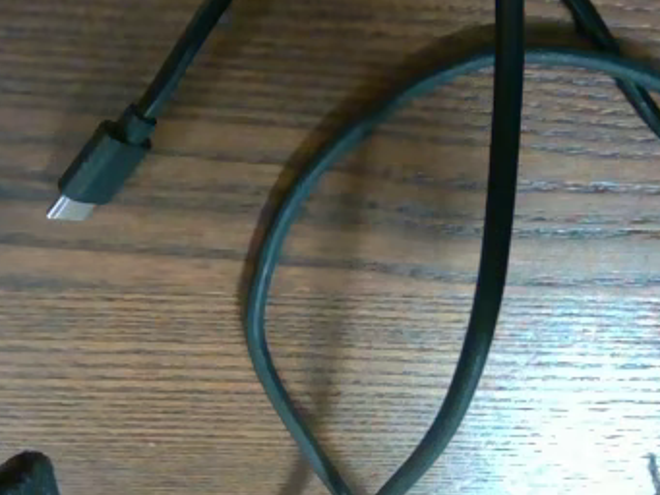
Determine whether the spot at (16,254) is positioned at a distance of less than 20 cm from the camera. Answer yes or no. yes
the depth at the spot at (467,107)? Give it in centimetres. The spot at (467,107) has a depth from the camera of 12.3 cm.
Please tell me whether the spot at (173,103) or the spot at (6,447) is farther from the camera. Between the spot at (173,103) and the spot at (6,447), the greater distance from the camera belongs to the spot at (6,447).
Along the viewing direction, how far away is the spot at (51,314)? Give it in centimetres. The spot at (51,314) sits 13.7 cm from the camera.
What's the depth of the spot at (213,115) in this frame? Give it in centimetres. The spot at (213,115) is at a depth of 12.4 cm.
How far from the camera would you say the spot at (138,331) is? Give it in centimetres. Measured from the camera, the spot at (138,331) is 13.8 cm away.
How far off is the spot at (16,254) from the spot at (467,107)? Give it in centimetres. The estimated distance from the spot at (16,254) to the spot at (467,107) is 9.7 cm.
